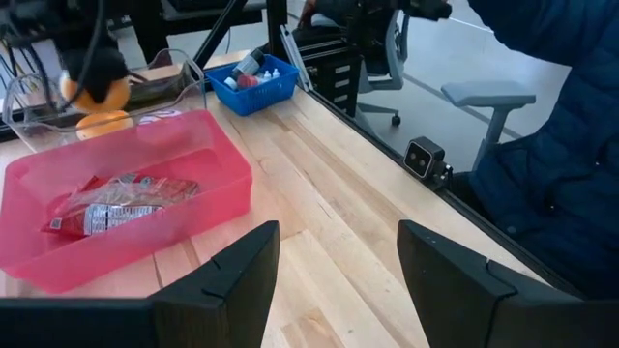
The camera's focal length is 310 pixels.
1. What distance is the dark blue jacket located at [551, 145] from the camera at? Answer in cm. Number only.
59.4
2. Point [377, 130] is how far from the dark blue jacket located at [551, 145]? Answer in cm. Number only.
145.2
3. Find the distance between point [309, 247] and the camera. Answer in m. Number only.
0.374
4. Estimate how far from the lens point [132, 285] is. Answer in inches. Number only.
13.1
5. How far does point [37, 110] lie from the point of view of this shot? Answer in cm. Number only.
55.3
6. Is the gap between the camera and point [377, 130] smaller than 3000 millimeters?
Yes
